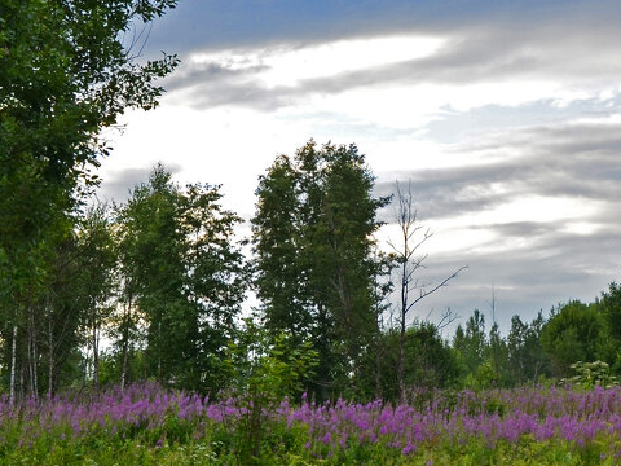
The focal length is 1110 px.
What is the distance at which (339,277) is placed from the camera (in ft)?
79.5

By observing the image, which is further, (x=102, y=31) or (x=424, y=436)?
(x=102, y=31)

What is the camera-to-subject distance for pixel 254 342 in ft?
41.5

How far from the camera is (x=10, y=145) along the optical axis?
11.9m

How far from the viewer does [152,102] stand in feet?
65.5

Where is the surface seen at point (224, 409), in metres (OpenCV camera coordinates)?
(-1.15, 2.42, 15.62)

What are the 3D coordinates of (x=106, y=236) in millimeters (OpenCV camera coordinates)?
(-5126, 55, 29131)

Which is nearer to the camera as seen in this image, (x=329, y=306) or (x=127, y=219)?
(x=329, y=306)

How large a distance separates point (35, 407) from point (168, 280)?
981 centimetres

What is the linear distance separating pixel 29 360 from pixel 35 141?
14.6m

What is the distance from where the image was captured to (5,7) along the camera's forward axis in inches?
456

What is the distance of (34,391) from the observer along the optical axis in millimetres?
22037

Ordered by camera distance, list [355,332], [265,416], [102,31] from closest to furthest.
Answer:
[265,416]
[102,31]
[355,332]

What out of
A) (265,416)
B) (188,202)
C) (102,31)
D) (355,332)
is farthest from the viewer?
(188,202)

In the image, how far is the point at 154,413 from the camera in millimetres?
16006

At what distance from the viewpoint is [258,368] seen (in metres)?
12.3

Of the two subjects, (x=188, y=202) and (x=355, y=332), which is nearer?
(x=355, y=332)

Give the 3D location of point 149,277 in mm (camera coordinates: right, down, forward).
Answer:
(-3942, 1085, 28326)

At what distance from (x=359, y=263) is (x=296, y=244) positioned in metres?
1.57

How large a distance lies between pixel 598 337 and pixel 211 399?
28196 mm

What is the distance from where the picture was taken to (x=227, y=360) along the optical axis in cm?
1274

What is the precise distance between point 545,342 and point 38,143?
112ft

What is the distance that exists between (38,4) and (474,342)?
46.0m
